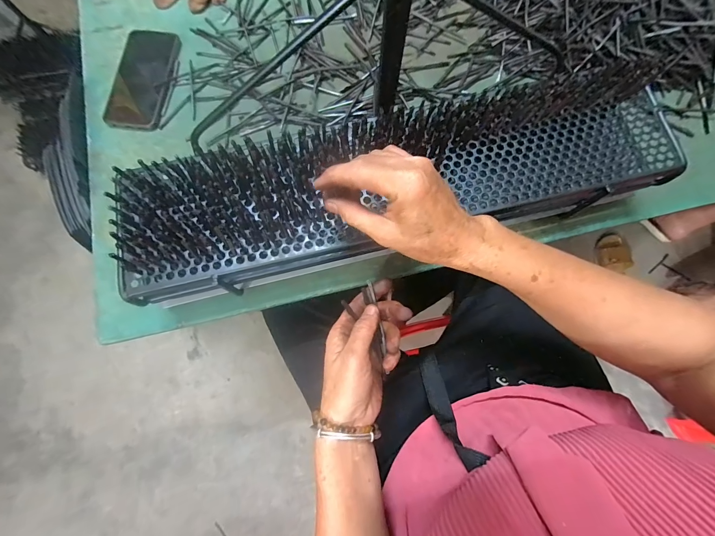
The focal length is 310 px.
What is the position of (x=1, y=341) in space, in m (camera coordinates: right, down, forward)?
(-1.074, 0.222, 0.929)

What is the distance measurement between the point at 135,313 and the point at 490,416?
0.438 metres

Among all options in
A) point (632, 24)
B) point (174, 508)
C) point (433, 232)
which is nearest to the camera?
point (433, 232)

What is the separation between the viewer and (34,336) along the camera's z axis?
976 mm

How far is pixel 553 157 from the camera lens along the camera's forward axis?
335 millimetres

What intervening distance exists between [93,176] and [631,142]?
672mm

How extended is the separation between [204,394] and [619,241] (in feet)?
4.589

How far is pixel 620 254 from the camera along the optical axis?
39.24 inches

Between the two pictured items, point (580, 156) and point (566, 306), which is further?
point (580, 156)

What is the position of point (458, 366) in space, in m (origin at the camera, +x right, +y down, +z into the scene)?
(0.140, 0.135, 0.425)

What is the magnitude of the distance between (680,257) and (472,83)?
44.31 inches

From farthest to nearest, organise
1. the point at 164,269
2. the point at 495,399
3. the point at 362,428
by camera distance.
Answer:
the point at 495,399 → the point at 164,269 → the point at 362,428

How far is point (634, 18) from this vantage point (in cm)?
43.4

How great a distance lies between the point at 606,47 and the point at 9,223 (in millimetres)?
1527

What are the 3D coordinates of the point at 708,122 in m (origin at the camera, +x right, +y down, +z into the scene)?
(0.507, -0.211, 0.445)

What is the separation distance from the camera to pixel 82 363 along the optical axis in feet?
3.175

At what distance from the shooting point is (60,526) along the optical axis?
2.945ft

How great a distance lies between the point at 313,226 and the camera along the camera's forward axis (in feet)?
1.049

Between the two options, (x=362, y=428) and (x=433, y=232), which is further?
(x=362, y=428)

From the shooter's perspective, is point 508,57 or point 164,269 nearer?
point 164,269

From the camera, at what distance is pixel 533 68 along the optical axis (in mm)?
458

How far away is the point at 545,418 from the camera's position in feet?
1.033

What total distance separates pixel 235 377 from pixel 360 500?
0.788 m
